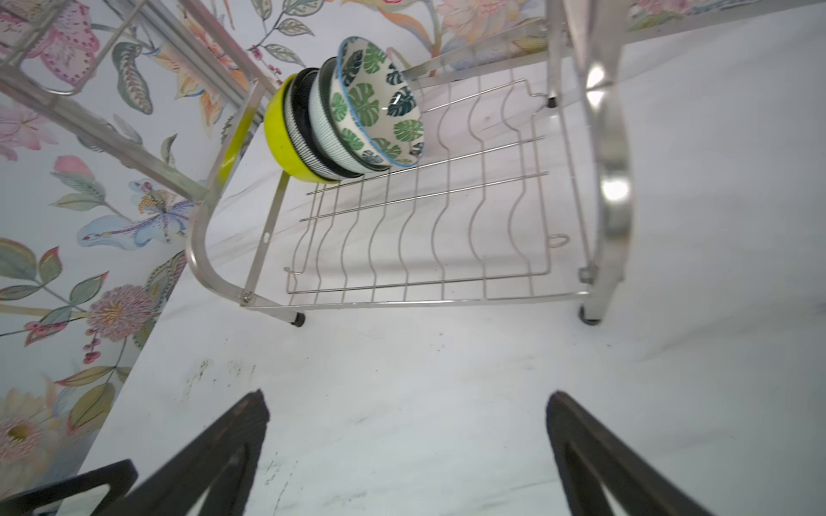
For the fingers to line up with the leaf-print bowl located at [374, 108], the hand should shift 28 mm to the left.
For pointing at the leaf-print bowl located at [374, 108], the required shift in the wrist image is up.
The axial distance from the jaws to the leaf-print bowl located at [374, 108] is 303 mm.
